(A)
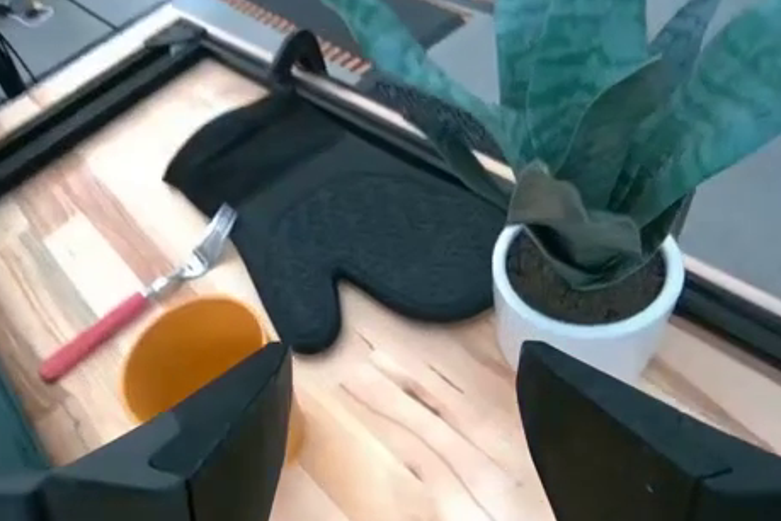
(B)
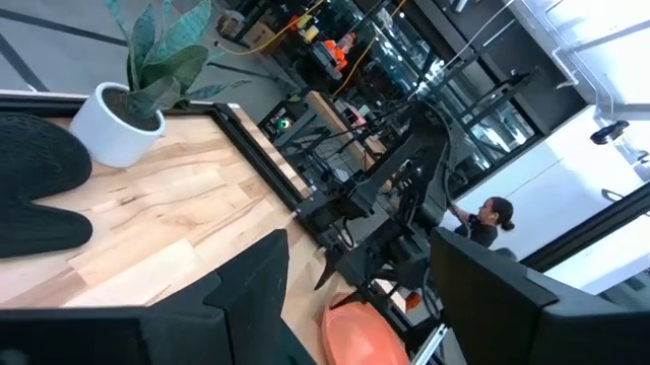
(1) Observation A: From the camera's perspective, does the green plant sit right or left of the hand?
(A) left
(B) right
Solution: (B)
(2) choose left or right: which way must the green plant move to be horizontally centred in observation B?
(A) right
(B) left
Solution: (A)
